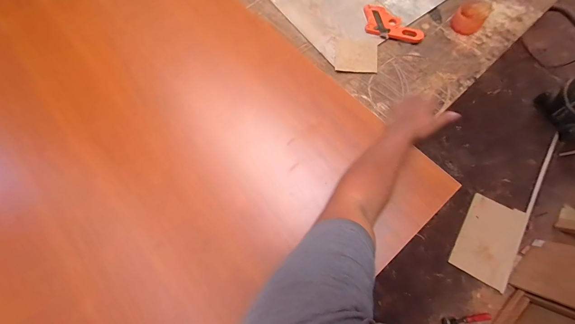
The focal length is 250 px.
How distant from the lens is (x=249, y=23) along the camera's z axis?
663 mm

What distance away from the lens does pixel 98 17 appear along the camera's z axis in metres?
0.77

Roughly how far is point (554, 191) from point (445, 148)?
551mm

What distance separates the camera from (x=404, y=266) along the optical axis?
126.3 centimetres

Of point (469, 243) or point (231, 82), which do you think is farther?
point (469, 243)

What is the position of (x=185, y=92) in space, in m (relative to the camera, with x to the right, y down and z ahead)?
(-0.264, -0.178, 0.655)

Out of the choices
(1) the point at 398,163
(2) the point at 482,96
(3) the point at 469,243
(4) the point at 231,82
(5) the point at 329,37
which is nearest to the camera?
(1) the point at 398,163

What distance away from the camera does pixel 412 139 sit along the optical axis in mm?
520

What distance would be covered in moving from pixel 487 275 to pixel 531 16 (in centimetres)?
111.8

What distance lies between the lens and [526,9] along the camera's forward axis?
712mm

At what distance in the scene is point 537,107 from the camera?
1451 millimetres

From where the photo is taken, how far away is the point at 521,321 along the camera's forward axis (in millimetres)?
1108

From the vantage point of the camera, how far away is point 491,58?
26.56 inches

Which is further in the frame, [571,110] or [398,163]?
[571,110]

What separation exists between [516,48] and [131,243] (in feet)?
7.96

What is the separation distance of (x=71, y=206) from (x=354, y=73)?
74.0cm

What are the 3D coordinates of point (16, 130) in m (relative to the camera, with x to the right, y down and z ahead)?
(-0.673, -0.078, 0.630)

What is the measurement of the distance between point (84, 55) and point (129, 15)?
175 millimetres

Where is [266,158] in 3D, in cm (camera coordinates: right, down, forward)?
(-4.9, -0.9, 58.5)

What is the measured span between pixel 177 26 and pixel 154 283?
64.5 centimetres

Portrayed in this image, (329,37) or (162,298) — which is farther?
(329,37)

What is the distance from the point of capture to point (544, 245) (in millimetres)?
1189

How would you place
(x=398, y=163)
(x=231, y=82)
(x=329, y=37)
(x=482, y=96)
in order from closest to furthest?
(x=398, y=163), (x=231, y=82), (x=329, y=37), (x=482, y=96)
